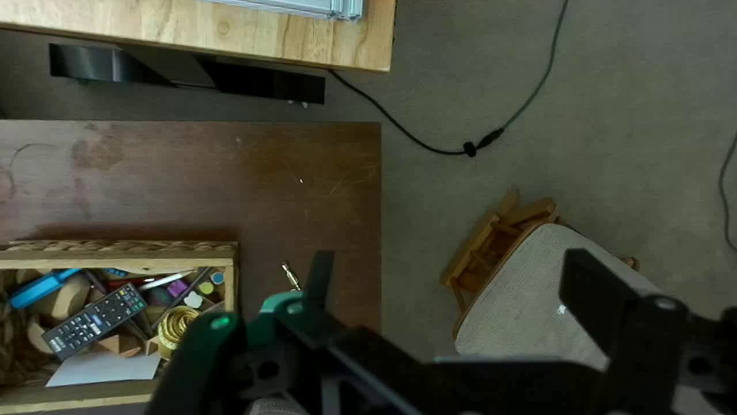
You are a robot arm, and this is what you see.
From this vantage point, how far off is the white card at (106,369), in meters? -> 0.614 meters.
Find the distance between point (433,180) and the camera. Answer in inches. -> 52.3 inches.
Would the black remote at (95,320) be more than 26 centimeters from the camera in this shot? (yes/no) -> Yes.
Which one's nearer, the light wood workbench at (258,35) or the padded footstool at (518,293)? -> The light wood workbench.
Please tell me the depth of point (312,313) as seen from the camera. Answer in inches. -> 4.5 inches.
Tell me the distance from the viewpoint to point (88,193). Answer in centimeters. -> 61.1 centimeters.
